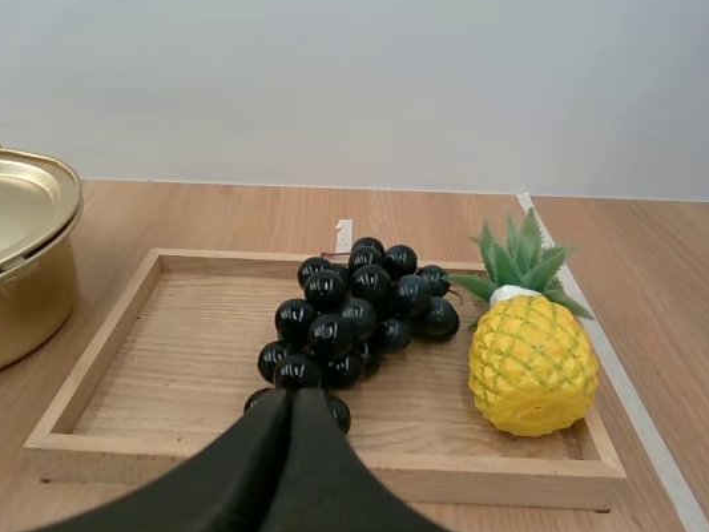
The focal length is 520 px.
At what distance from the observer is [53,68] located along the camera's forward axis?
1.394 ft

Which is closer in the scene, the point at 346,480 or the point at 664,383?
the point at 346,480

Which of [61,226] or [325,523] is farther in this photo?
[61,226]

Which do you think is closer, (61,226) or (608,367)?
(61,226)

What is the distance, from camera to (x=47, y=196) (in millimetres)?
312

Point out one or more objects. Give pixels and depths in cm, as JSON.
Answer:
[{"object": "wooden tray", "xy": [165, 390], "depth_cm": 26.8}, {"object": "small yellow pineapple", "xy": [530, 358], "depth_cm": 22.0}]

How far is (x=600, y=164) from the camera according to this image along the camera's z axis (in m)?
0.464

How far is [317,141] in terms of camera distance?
1.504 feet

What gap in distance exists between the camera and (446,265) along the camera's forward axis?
34.3 centimetres

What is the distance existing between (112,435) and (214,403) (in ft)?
0.162

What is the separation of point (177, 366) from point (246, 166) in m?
0.241

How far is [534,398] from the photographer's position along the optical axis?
0.724 ft

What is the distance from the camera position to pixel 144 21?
0.403 m

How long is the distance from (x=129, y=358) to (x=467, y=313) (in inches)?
7.96

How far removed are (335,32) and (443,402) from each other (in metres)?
0.296

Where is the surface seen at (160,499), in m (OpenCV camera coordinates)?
(-0.024, 0.029, 0.064)

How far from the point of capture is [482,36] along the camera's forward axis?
405mm

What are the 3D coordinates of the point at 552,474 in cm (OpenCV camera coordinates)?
(8.4, 8.9, 21.7)
